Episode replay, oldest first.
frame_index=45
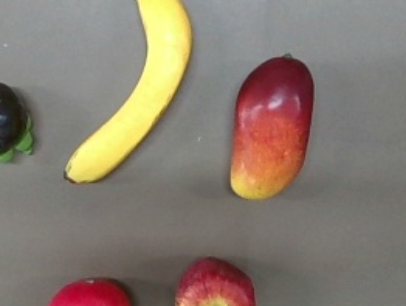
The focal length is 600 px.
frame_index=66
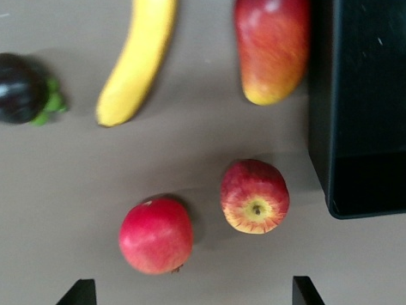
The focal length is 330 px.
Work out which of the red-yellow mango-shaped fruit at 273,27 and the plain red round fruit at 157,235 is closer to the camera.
red-yellow mango-shaped fruit
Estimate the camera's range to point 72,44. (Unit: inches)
12.6
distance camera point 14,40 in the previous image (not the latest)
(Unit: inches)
20.5
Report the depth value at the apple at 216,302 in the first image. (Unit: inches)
19.6
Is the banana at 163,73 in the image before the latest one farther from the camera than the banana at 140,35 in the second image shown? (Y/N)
Y
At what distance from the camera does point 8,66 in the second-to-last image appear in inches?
20.7
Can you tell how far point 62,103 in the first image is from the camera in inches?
20.9
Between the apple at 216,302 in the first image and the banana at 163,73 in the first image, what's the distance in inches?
7.5
